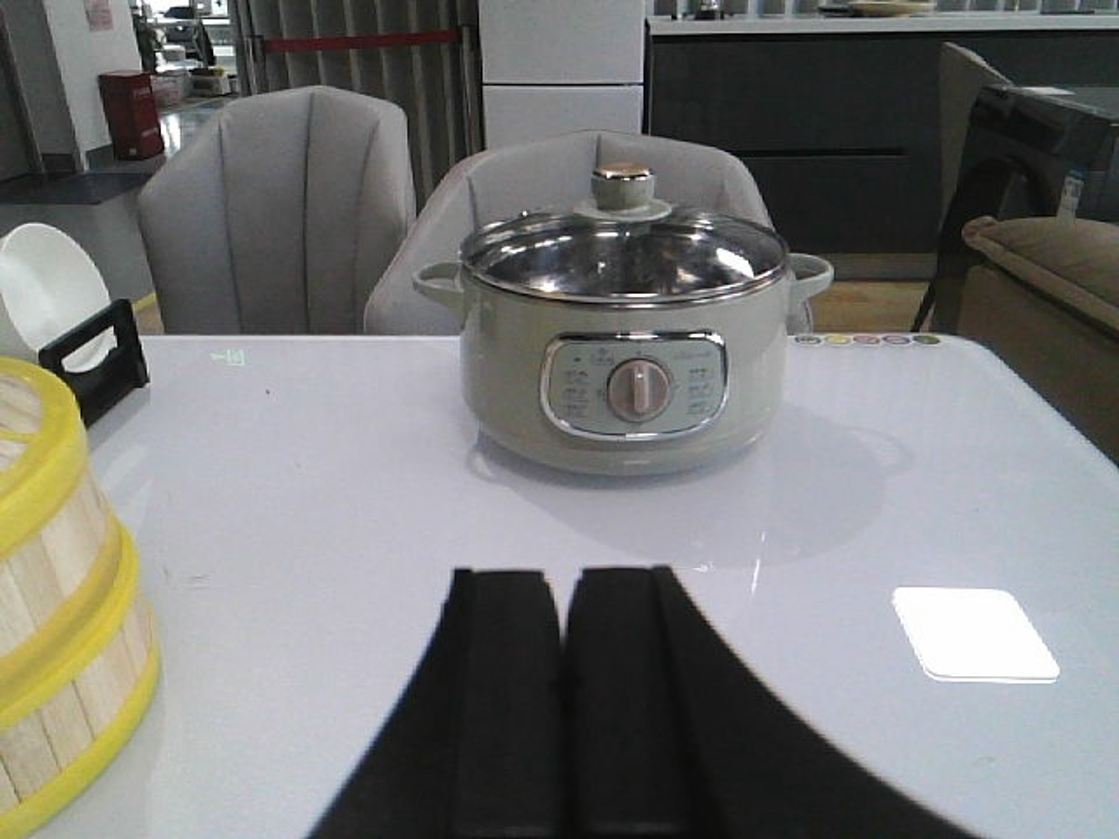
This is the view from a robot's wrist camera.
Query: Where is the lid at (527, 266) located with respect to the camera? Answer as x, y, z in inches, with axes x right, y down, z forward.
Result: (-0.8, -3.9, 25.5)
